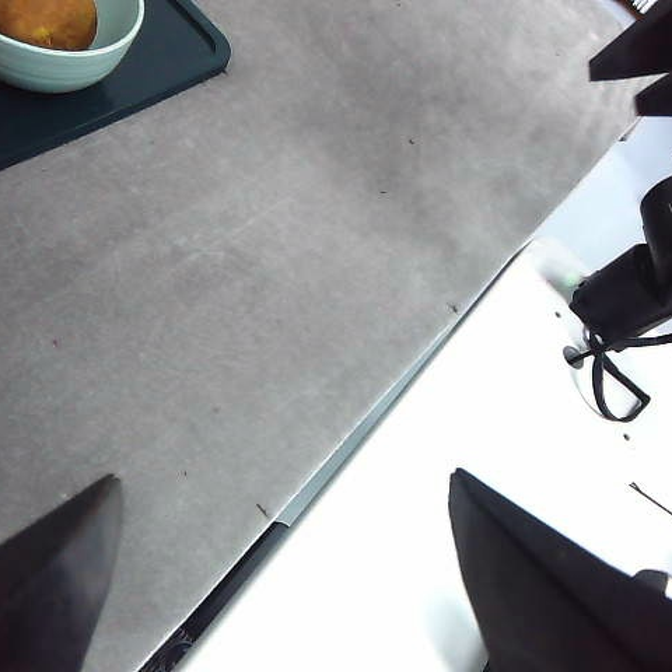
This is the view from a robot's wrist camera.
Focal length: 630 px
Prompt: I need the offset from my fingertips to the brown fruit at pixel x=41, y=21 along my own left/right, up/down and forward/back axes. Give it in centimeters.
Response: For the tool tip to get to the brown fruit at pixel x=41, y=21, move it 14.3 cm left, 11.2 cm up and 30.2 cm forward.

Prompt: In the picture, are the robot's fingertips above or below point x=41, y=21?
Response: The robot's fingertips appear below point x=41, y=21 in the picture.

